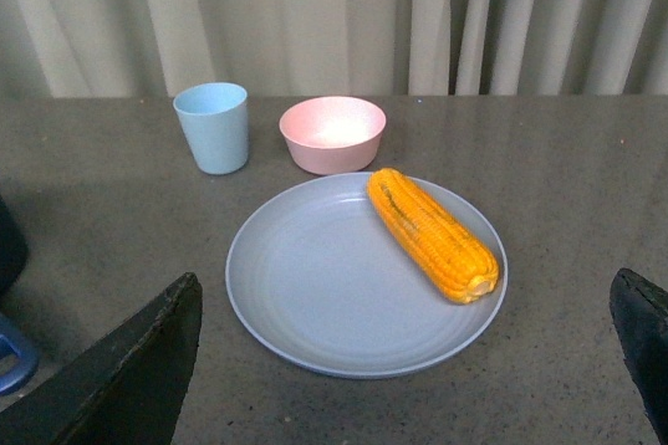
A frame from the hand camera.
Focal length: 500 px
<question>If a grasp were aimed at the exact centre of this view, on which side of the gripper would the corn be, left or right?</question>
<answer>Right.</answer>
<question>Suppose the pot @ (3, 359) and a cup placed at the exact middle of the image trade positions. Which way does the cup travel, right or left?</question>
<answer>Left.</answer>
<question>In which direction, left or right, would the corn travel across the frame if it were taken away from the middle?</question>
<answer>Right.</answer>
